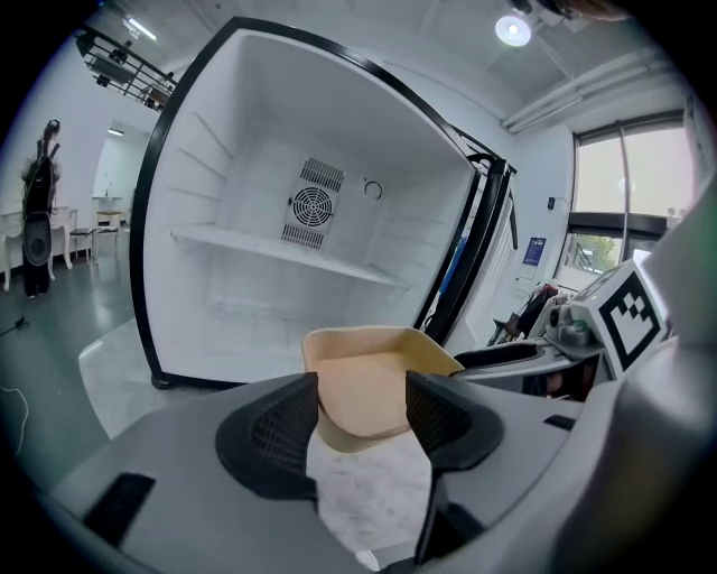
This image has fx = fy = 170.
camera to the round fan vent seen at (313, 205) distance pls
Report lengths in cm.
That's 31.9 cm.
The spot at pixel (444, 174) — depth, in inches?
Maybe 9.9 in.
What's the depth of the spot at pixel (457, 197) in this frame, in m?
It's roughly 0.235 m from the lens.
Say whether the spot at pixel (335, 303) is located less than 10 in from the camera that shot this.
no
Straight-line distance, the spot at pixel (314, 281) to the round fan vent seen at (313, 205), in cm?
approx 17.2 cm
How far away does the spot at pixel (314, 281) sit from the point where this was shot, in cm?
The camera is 39.4 cm from the spot at pixel (314, 281).
